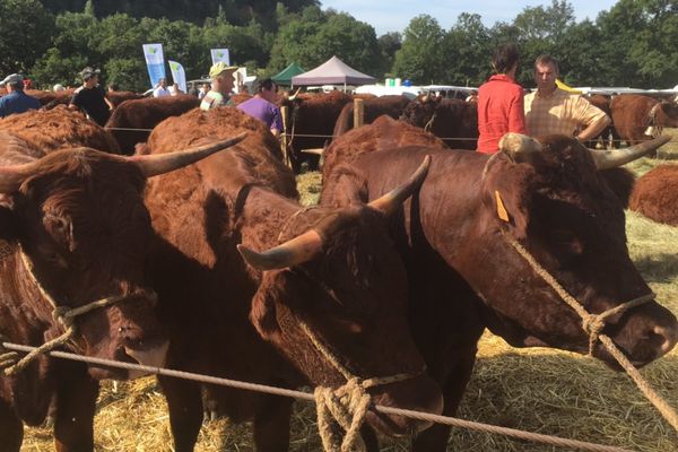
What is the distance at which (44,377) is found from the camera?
9.41 feet

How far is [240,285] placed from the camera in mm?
2816

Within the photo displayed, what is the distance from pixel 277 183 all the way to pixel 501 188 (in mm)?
1464

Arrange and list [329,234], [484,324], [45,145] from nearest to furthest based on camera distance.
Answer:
[329,234] → [484,324] → [45,145]

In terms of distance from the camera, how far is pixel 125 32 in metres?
48.5

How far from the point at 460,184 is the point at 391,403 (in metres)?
1.00

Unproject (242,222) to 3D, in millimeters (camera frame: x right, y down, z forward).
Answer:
(-450, -18, 2799)

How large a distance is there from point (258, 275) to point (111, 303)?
2.02 feet

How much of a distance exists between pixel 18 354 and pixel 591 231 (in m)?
2.56

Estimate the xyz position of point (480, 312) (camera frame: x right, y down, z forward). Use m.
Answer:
(0.64, 0.39, 2.71)

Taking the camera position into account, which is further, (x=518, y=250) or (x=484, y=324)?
(x=484, y=324)

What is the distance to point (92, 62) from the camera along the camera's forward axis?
121 ft

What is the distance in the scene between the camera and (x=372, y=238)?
2.30 meters

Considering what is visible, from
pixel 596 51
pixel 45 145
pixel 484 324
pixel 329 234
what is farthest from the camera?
pixel 596 51

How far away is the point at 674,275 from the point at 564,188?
5.61 metres

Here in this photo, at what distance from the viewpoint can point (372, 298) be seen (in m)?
2.22

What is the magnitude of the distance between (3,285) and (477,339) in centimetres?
234

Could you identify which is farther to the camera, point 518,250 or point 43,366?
point 43,366

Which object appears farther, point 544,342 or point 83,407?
point 83,407

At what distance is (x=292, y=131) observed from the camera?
1475cm

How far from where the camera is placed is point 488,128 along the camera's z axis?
450cm

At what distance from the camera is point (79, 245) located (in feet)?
7.72

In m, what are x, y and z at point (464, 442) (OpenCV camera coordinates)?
(0.81, 1.40, 3.88)
